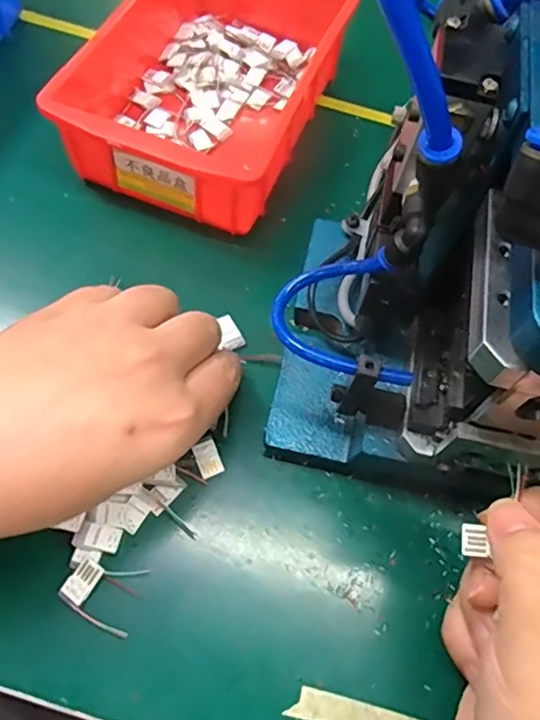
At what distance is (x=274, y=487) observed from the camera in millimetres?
294

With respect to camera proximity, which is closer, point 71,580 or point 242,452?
point 71,580

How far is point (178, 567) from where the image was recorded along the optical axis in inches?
10.83

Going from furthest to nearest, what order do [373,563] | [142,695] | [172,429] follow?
[373,563], [142,695], [172,429]

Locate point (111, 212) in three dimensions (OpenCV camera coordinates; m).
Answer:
(-0.102, -0.095, 0.371)

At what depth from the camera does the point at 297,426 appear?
0.957ft

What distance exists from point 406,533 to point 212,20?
38.5 cm

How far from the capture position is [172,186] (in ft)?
1.133

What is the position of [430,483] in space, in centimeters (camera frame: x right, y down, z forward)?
(8.3, 6.4, 29.7)

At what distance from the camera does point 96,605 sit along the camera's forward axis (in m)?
0.264

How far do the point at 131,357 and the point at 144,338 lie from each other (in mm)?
13

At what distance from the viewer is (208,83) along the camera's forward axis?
0.397 metres

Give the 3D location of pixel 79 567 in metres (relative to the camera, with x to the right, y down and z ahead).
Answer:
(-0.086, 0.093, 0.268)

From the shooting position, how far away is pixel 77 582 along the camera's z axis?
265mm

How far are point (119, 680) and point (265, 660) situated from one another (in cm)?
6.3

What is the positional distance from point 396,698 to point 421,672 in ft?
0.052

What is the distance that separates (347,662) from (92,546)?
5.00 inches

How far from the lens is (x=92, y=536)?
0.271 m

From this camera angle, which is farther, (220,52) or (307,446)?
(220,52)

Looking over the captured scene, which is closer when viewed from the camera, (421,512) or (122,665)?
(122,665)

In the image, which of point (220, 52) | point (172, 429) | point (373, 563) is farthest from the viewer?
point (220, 52)

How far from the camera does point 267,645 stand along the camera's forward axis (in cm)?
26.5

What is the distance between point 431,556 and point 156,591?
133mm
